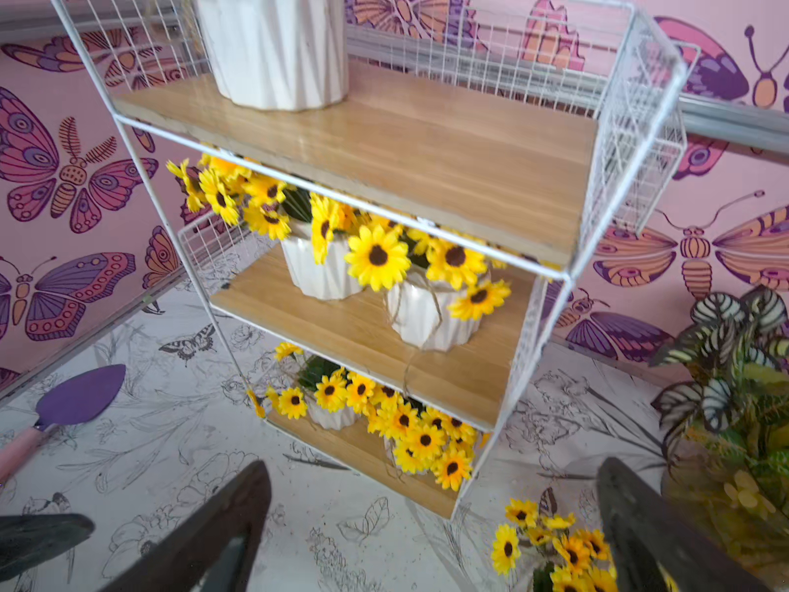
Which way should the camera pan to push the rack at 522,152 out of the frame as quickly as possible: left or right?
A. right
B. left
B
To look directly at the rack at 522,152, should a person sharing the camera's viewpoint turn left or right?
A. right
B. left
A
